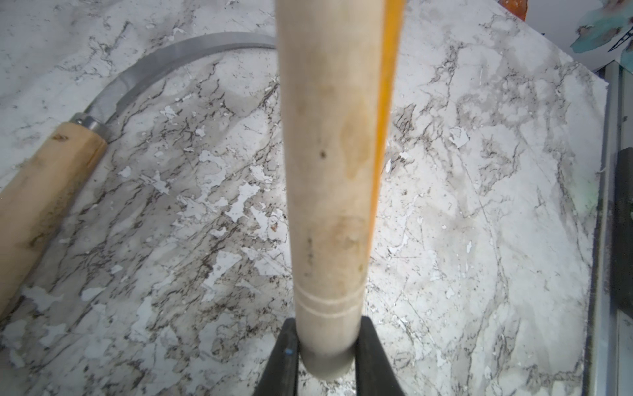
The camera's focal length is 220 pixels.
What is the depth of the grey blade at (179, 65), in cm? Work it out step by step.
Actual size ≈ 13.1 cm
Endpoints: (89, 105), (252, 33)
Size in pixels = √((252 - 89)² + (105 - 33)²) = 178 px
Depth = focal length × actual size / size in pixels = 220 × 13.1 / 178 = 16.2 cm
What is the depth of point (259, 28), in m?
0.203
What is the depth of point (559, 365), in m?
0.153
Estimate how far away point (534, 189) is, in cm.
20.9
